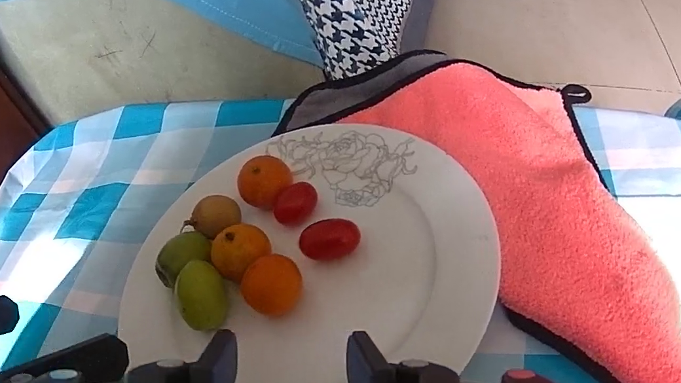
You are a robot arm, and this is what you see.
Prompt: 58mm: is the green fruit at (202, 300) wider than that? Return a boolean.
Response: False

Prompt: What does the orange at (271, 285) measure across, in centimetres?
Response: I'd put it at 2.9cm.

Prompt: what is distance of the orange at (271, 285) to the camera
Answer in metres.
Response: Approximately 0.224m.

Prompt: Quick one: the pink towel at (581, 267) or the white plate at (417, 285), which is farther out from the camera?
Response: That's the white plate.

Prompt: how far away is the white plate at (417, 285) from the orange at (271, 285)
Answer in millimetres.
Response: They're about 68mm apart.

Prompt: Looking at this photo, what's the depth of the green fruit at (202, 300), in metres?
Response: 0.234m, roughly.

